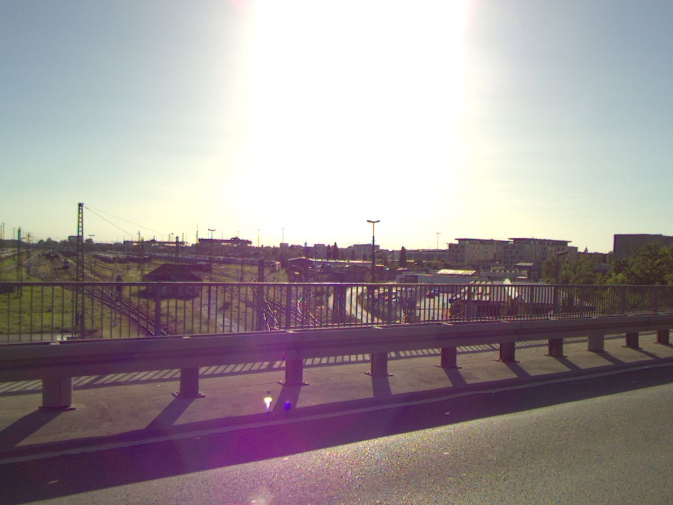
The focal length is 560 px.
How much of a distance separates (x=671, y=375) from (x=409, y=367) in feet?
13.5

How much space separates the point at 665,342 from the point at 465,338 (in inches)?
245

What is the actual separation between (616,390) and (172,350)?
18.6 ft

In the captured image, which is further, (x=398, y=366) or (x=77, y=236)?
(x=77, y=236)

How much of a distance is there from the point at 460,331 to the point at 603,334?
5790mm

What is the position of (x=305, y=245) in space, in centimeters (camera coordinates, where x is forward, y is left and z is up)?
(6959, 395, 89)

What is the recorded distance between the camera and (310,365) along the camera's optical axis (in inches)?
297

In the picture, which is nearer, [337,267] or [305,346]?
[305,346]

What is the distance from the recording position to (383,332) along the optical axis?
7.26 metres

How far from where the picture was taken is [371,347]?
7155 mm

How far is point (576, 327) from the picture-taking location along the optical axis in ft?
32.1

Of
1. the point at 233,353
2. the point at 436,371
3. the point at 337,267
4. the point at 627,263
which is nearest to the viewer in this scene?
the point at 233,353

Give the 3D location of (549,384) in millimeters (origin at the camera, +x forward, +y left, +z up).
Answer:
(7652, -2859, -1709)

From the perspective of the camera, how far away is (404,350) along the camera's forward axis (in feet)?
29.5

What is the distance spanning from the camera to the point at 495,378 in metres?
7.70

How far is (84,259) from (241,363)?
55068 millimetres

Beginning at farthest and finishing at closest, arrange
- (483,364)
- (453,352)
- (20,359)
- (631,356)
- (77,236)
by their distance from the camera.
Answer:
(77,236), (631,356), (453,352), (483,364), (20,359)

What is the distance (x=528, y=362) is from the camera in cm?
879

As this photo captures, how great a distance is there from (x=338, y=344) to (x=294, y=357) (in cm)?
56

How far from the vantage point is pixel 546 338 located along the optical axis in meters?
9.91

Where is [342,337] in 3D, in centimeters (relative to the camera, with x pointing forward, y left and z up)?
(687, -7, -101)

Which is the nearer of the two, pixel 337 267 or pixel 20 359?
pixel 20 359

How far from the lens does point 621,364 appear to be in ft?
30.7
